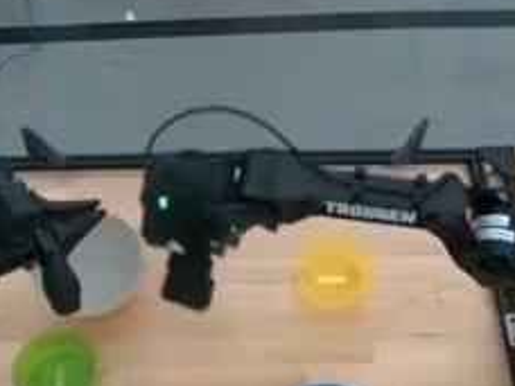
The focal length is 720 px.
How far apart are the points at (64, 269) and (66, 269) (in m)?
0.002
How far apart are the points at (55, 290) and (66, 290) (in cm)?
1.2
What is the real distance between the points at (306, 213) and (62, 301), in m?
0.266
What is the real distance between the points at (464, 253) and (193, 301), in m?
0.313
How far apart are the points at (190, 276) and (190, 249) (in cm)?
3.7
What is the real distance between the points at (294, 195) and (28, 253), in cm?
28.4
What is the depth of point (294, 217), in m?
0.745
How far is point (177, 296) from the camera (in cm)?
85.5
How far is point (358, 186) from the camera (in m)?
0.724
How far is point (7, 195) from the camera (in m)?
0.702
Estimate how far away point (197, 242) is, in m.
0.860
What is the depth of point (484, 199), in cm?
75.8
